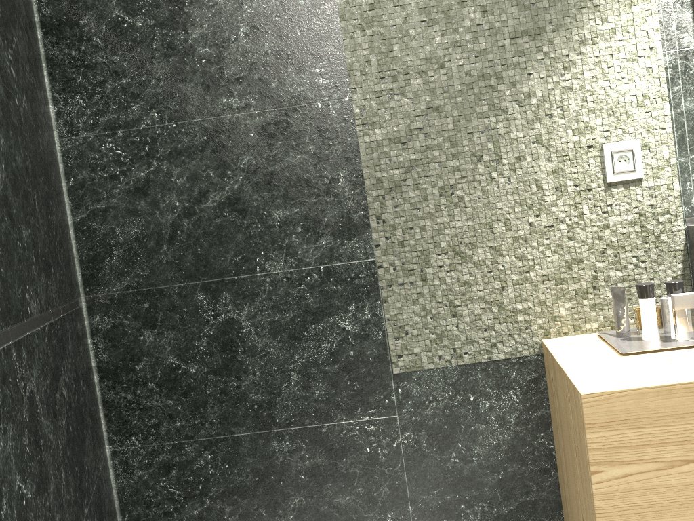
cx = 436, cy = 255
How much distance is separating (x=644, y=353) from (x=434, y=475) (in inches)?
34.0

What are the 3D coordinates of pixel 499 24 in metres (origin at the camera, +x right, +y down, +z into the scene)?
(0.21, -0.77, 1.97)

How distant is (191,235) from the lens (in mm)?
2045

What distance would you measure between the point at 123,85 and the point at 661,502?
6.80 feet

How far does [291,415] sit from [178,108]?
3.69 feet

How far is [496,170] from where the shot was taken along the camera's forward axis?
6.54 feet

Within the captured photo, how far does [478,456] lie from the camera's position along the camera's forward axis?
2.05 m

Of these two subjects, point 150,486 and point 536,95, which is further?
point 150,486

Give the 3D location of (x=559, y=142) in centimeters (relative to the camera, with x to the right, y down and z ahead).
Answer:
(41, -38, 198)

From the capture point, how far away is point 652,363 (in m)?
1.56

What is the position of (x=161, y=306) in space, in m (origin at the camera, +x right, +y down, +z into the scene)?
(-0.96, 0.18, 2.06)

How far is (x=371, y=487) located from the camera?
6.80ft

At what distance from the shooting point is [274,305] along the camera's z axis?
205 centimetres

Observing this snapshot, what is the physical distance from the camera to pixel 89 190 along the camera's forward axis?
80.7 inches

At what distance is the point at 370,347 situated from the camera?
6.71 ft

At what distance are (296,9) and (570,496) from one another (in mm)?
1798

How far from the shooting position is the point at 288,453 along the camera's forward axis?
6.82ft

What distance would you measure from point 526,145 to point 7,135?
1432 millimetres

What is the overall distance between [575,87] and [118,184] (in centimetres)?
159
